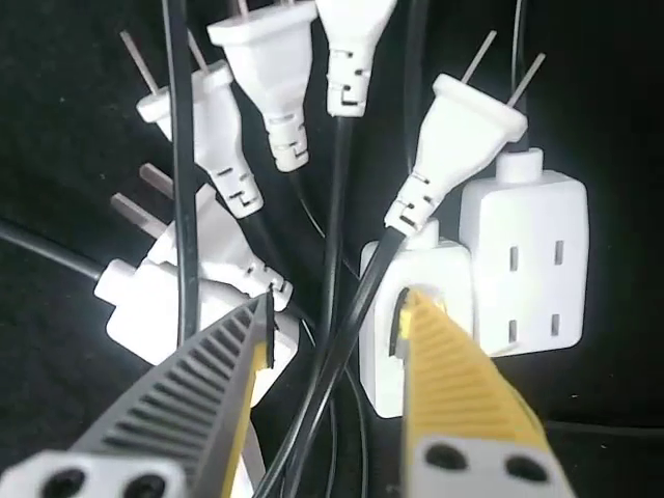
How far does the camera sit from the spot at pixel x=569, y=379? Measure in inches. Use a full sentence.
From where the picture was taken, the spot at pixel x=569, y=379 is about 6.2 in away.
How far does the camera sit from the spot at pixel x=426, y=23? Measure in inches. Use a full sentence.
From where the picture was taken, the spot at pixel x=426, y=23 is about 4.4 in away.
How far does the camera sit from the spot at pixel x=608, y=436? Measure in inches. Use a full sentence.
From where the picture was taken, the spot at pixel x=608, y=436 is about 6.5 in away.
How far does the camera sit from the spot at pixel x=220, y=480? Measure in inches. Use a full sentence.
From where the picture was taken, the spot at pixel x=220, y=480 is about 3.2 in away.
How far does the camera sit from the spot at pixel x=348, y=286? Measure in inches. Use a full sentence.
From where the picture was taken, the spot at pixel x=348, y=286 is about 5.7 in away.
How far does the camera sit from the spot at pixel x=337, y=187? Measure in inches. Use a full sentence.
From where the picture was taken, the spot at pixel x=337, y=187 is about 4.9 in away.
